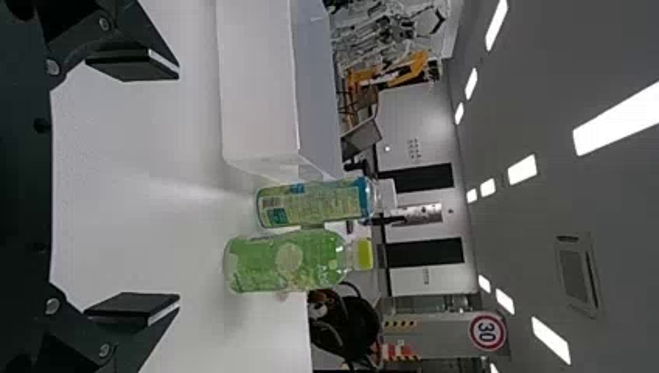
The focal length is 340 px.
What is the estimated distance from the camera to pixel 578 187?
3.436m

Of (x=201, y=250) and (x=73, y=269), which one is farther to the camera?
(x=201, y=250)

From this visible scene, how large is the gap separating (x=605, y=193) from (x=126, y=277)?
147.90 inches

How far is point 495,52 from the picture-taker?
5.638 m

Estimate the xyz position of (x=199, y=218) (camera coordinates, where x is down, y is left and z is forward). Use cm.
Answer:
(3.7, 15.1, 37.6)

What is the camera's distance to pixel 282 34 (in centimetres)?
42.4

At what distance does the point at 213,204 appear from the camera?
0.402 metres

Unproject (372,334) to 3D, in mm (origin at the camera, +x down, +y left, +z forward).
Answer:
(752, -188, 1684)

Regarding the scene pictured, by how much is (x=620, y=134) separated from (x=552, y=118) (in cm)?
127.0

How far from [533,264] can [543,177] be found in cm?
144.1

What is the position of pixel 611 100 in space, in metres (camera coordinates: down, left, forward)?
(-0.703, -2.293, 2.771)

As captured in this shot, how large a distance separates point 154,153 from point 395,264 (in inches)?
334.35

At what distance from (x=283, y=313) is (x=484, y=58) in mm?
6802

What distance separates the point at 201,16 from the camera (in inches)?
16.62

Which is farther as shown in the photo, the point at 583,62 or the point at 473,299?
the point at 473,299

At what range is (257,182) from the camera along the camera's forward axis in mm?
516

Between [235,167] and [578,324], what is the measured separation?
467.2cm

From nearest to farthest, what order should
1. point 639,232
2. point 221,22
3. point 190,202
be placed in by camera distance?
point 190,202
point 221,22
point 639,232

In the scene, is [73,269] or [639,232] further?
[639,232]

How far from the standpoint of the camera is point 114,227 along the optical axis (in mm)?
270

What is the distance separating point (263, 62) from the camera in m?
0.427

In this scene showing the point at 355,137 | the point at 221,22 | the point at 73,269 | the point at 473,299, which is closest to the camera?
the point at 73,269

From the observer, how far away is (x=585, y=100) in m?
3.160
